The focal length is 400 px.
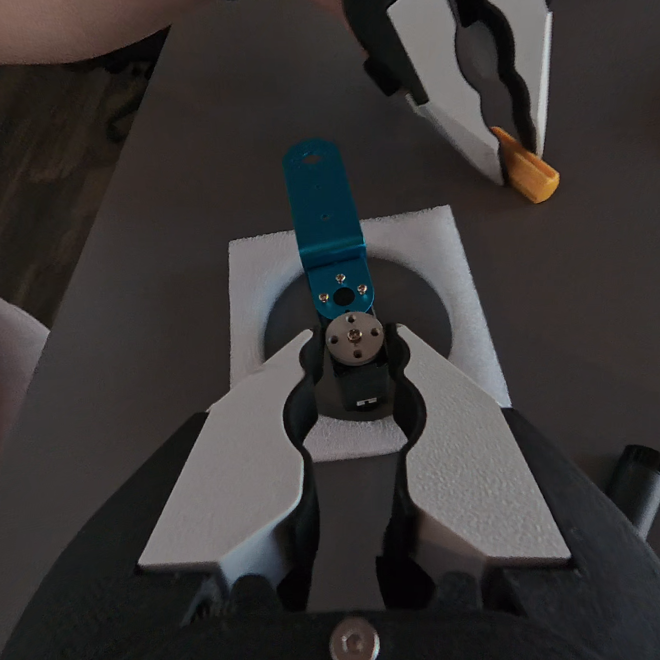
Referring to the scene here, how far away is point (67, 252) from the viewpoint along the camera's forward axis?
5.963ft

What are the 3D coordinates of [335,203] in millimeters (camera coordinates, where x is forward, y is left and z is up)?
(166, -4, 50)

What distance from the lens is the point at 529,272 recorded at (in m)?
0.20

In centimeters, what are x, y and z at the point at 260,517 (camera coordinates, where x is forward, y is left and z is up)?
(6.9, 1.2, -3.3)

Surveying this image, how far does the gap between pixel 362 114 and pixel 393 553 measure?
0.27m

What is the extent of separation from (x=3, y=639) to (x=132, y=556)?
15.2 cm

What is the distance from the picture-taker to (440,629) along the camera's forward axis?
0.05 meters

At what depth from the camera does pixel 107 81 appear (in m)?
2.42

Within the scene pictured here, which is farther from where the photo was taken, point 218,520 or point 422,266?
point 422,266

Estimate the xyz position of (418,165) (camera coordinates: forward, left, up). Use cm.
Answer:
(25.0, -5.6, 9.9)

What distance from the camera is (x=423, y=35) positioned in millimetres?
193

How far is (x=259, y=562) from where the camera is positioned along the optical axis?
6.5 centimetres

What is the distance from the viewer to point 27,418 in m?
0.20

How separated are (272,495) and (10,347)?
0.757 ft

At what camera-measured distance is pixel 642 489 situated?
0.431ft

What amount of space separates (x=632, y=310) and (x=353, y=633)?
0.20 meters

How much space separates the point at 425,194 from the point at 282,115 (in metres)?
0.12

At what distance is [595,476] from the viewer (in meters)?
0.15

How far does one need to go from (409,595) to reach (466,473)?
9.6 cm
